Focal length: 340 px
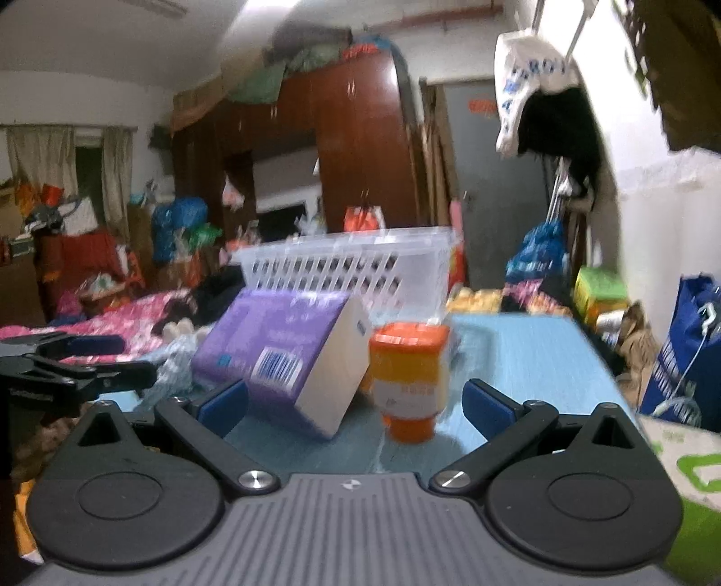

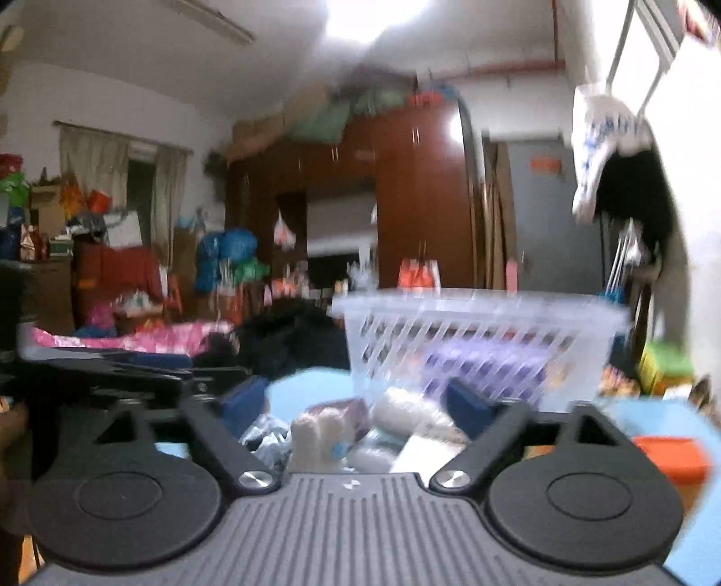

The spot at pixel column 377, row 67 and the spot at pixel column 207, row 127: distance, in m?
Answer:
2.31m
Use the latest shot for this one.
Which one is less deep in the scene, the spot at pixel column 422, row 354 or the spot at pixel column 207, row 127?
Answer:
The spot at pixel column 422, row 354
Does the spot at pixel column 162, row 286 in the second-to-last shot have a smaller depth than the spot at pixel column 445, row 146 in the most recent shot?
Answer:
No
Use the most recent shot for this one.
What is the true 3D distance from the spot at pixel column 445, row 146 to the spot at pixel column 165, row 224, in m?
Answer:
3.00m
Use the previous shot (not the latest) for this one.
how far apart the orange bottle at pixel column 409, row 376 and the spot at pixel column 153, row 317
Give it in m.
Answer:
1.93m
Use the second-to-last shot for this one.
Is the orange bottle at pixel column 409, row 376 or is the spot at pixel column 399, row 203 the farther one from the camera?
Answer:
The spot at pixel column 399, row 203
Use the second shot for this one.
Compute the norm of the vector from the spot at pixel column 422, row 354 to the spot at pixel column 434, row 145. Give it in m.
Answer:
2.56m
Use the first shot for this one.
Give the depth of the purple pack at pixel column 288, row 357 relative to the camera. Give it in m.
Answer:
0.21m
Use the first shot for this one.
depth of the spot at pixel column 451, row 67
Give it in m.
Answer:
2.50m
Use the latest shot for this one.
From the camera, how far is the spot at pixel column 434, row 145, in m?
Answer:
2.43m
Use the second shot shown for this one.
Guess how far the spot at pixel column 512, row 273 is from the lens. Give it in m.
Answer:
2.56m
